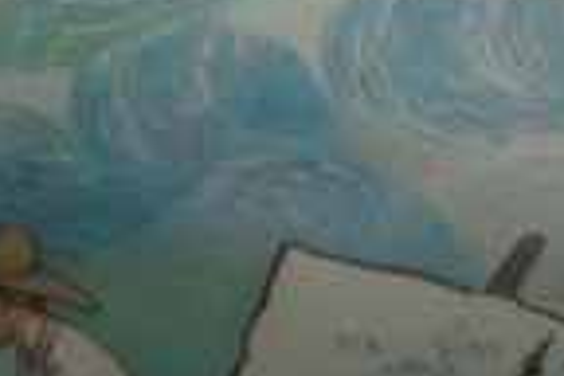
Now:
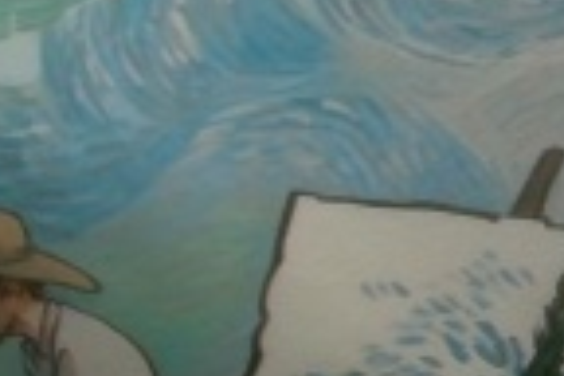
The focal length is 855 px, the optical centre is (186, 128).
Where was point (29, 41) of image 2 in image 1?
moved
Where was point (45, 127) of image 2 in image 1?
moved
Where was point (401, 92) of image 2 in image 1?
moved
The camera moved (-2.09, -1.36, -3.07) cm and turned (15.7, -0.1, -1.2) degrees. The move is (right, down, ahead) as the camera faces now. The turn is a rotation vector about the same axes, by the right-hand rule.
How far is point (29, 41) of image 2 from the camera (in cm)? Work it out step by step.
Same point in image 1: it moved, so can't triangulate
Depth ≈ 7.5 cm
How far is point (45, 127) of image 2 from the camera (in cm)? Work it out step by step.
Same point in image 1: it moved, so can't triangulate
Depth ≈ 7.5 cm
